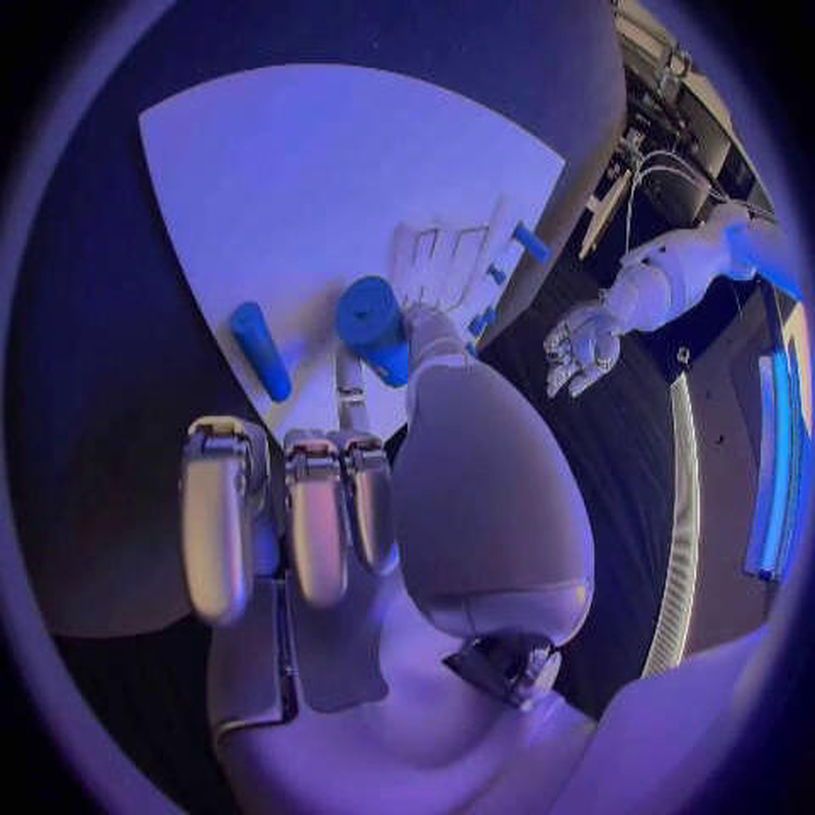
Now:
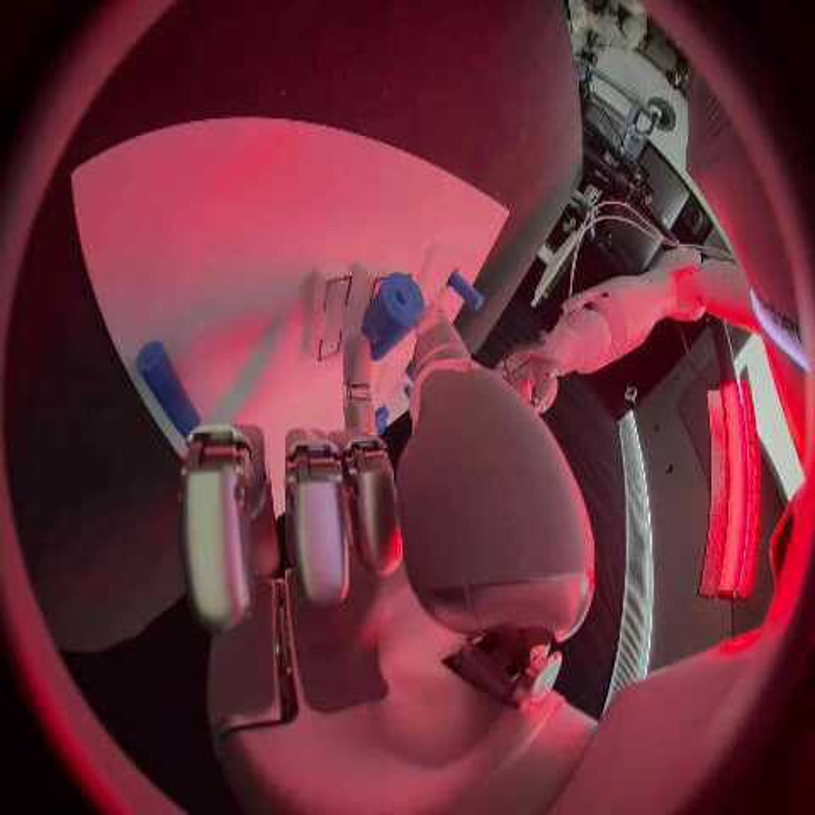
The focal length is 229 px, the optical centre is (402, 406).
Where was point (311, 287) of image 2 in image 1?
[397, 242]
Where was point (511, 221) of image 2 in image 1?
[567, 170]
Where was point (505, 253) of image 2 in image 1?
[560, 204]
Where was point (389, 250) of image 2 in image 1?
[464, 202]
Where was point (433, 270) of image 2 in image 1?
[501, 222]
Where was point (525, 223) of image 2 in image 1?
[578, 172]
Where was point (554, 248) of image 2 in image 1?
[600, 197]
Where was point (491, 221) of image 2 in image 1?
[549, 171]
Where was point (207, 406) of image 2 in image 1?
[290, 371]
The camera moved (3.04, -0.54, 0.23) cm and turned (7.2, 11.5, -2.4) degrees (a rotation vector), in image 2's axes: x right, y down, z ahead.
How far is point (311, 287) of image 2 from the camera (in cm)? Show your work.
In image 1: (397, 242)
Lens distortion: too large to triangulate
Estimated depth ≈ 13.3 cm
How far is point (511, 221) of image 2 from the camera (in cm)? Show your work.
In image 1: (567, 170)
Lens distortion: too large to triangulate
Estimated depth ≈ 28.9 cm
